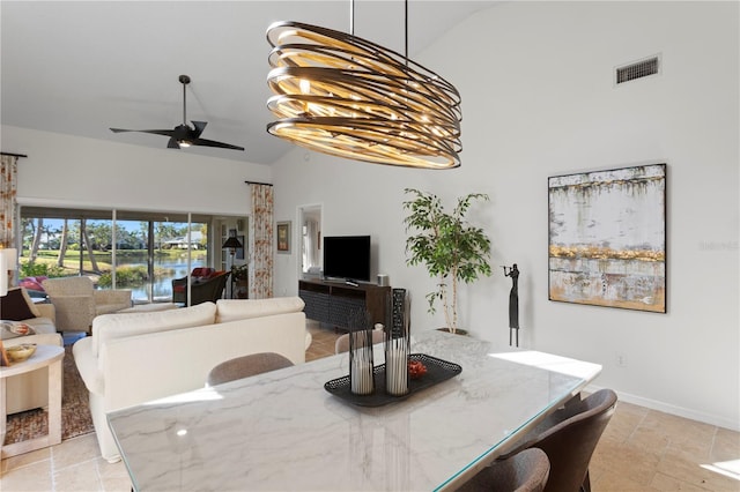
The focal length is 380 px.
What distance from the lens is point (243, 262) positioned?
7.71 m

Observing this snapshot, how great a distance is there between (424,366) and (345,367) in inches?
15.1

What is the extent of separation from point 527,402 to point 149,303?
270 inches

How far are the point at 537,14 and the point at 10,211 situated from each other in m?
6.99

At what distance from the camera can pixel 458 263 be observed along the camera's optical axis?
4172 millimetres

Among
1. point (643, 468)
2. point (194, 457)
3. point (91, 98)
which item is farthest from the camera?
point (91, 98)

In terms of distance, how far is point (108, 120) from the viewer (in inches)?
213

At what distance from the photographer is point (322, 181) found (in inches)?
260

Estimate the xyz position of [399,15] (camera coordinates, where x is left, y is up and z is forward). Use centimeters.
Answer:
(-33, 258, 426)

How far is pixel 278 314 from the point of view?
3186 millimetres

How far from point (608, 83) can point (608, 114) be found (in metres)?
0.28

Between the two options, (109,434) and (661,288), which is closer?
(109,434)

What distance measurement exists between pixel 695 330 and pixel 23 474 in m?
4.72

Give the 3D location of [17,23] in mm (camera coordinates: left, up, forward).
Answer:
(3363, 2126, 3635)

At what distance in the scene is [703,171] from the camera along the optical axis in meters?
2.96

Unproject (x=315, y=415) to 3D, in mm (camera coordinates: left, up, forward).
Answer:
(188, -581, 1305)

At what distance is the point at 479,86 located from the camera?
14.4ft

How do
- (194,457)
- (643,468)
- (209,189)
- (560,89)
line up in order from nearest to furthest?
(194,457) → (643,468) → (560,89) → (209,189)

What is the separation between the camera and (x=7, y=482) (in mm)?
2150

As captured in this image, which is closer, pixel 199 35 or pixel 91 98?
pixel 199 35

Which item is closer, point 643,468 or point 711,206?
point 643,468

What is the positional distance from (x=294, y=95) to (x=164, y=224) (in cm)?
648

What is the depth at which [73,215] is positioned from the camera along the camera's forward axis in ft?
19.3
